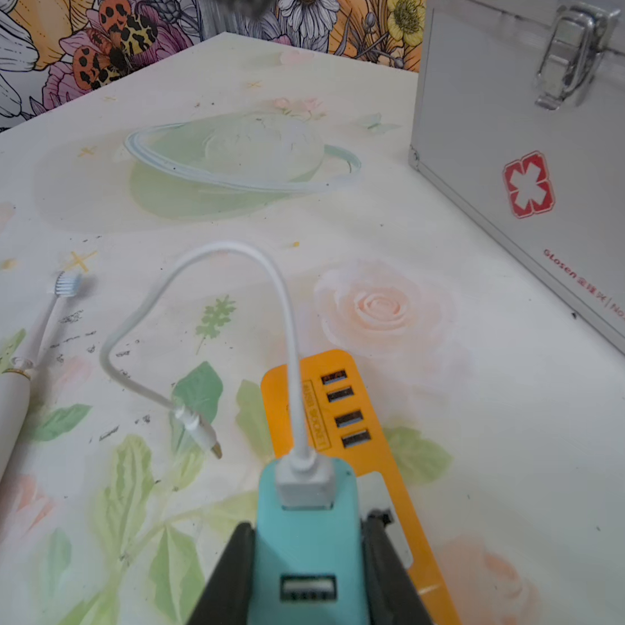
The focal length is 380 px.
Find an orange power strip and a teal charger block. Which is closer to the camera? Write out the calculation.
Orange power strip: at (342, 420), depth ≈ 17.0 cm
Teal charger block: at (308, 593), depth ≈ 7.1 cm
Depths: 7.1 < 17.0
Answer: teal charger block
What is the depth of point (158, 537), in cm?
17.9
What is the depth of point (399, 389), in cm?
21.2
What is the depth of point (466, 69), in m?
0.250
